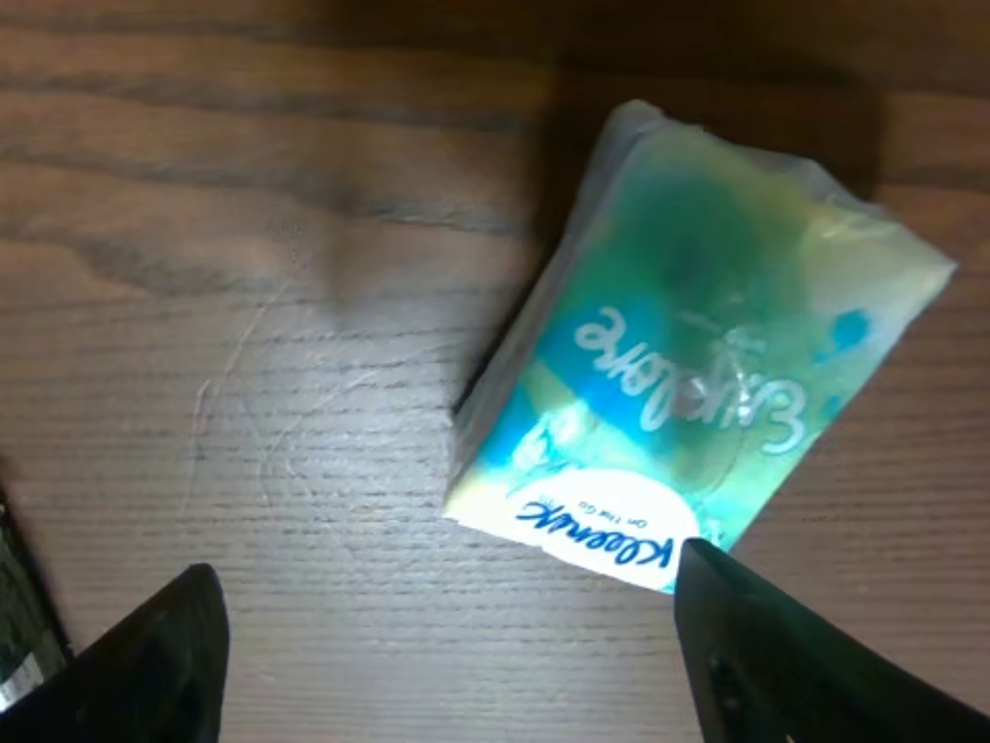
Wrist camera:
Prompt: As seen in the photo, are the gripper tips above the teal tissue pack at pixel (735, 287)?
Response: No.

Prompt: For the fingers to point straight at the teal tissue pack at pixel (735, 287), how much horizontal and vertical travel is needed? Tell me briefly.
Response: You'd go 4.4 cm to the right and 4.1 cm up.

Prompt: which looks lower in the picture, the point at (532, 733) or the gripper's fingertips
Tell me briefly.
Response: In the picture, the point at (532, 733) appears lower than the gripper's fingertips.

